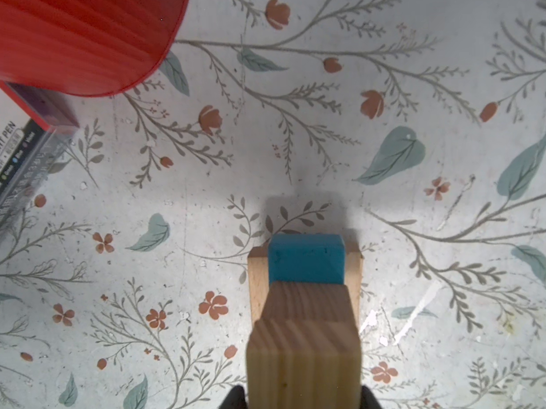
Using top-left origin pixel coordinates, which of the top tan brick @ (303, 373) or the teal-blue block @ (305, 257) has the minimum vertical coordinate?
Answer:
The teal-blue block.
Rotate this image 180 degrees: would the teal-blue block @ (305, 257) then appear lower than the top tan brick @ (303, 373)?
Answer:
Yes.
